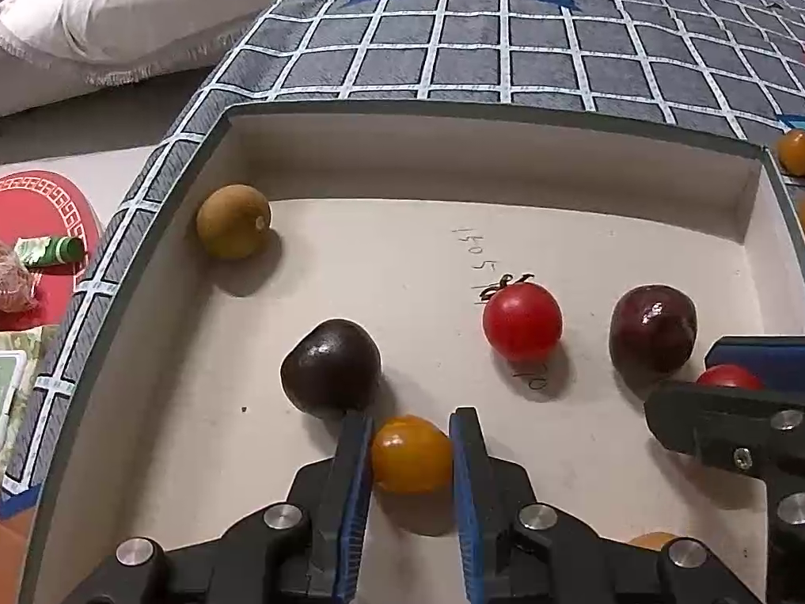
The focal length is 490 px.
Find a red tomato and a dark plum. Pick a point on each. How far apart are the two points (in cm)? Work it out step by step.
Red tomato: at (521, 321), depth ≈ 12.8 cm
Dark plum: at (332, 366), depth ≈ 12.2 cm
Difference across the image ≈ 5.0 cm
Depth difference = 12.8 - 12.2 = 0.6 cm
Distance = √(difference across the image² + depth difference²) = √(5.0² + 0.6²) = 5.0 cm
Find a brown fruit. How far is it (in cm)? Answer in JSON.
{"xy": [231, 221], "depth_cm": 15.8}
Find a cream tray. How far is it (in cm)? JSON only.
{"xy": [487, 138], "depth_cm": 16.5}
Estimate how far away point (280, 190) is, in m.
0.187
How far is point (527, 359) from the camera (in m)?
0.132
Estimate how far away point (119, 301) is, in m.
0.130
